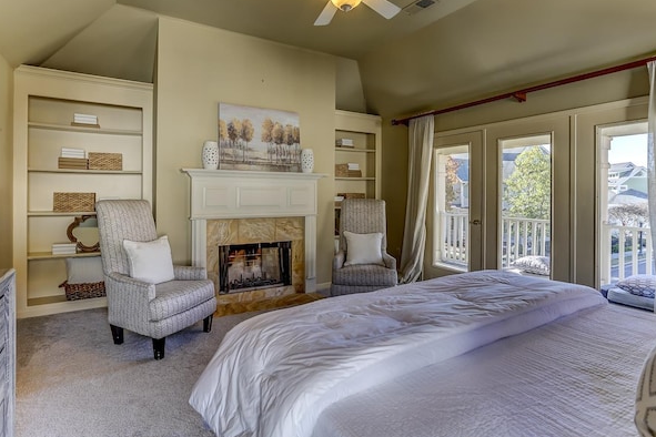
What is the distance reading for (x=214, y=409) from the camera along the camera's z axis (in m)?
1.47

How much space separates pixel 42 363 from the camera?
270 centimetres

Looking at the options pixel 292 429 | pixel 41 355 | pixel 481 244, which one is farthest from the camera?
pixel 481 244

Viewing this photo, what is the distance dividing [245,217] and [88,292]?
5.77 ft

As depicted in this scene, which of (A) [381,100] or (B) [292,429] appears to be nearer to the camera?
(B) [292,429]

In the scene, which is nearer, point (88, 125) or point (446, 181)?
point (88, 125)

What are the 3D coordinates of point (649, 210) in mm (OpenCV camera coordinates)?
(2517, -66, 2893)

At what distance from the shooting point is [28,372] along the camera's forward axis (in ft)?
8.42

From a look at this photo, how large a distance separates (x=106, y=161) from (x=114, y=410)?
9.14ft

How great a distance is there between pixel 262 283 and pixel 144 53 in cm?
292

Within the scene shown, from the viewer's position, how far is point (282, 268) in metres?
4.62

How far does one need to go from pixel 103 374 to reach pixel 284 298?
205 centimetres

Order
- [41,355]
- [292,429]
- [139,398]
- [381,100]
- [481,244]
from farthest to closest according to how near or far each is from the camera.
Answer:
1. [381,100]
2. [481,244]
3. [41,355]
4. [139,398]
5. [292,429]

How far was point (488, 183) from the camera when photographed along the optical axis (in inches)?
166

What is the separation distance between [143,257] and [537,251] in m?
4.09

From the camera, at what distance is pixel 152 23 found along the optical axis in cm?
384

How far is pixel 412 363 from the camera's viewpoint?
128 centimetres

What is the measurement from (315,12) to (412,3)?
932 millimetres

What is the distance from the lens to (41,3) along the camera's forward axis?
278cm

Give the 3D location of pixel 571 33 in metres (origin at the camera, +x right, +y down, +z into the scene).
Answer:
(2.09, -1.59, 3.16)

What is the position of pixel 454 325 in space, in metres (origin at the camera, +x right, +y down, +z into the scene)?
(0.50, 0.42, 1.48)

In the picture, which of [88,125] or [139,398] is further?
[88,125]

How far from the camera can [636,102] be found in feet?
9.86
